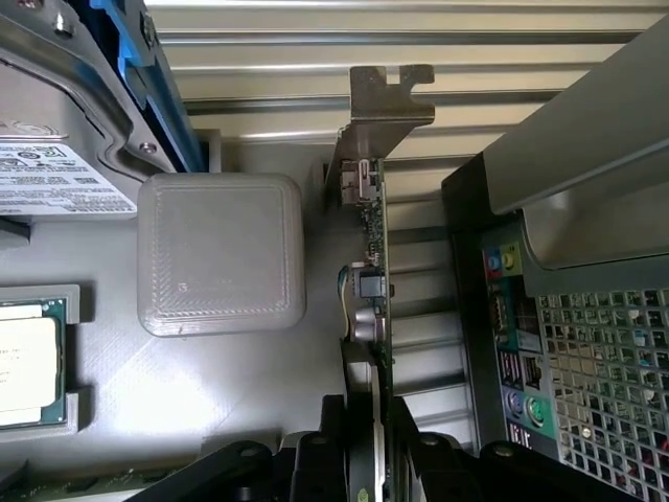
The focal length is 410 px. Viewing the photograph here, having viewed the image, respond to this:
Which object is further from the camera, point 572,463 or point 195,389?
point 195,389

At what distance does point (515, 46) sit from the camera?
10.16 inches

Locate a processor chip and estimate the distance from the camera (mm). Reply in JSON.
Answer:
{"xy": [26, 366], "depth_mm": 174}

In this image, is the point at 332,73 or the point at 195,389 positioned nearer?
the point at 195,389

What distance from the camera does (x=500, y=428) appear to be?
205 mm

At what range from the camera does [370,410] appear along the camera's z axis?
12.2 cm

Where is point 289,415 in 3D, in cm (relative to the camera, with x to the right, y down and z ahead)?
(-2.2, 7.9, 20.2)

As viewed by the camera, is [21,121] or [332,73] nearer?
[21,121]

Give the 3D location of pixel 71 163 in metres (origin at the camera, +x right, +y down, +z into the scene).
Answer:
(-0.078, -0.028, 0.122)

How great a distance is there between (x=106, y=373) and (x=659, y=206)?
0.223 meters

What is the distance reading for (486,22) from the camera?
25.7 cm

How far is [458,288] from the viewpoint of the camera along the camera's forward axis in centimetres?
21.8

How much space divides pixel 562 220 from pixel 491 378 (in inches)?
3.50

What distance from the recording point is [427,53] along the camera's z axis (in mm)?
247

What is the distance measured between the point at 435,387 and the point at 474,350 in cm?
3.0

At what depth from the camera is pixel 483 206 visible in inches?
7.39

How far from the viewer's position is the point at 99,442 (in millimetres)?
186

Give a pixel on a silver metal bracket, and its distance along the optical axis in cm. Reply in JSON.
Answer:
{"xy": [386, 110], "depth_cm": 10.2}

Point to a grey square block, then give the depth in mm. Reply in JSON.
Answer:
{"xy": [221, 256], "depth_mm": 71}

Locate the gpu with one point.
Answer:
[373,263]

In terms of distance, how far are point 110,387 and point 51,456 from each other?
0.037m
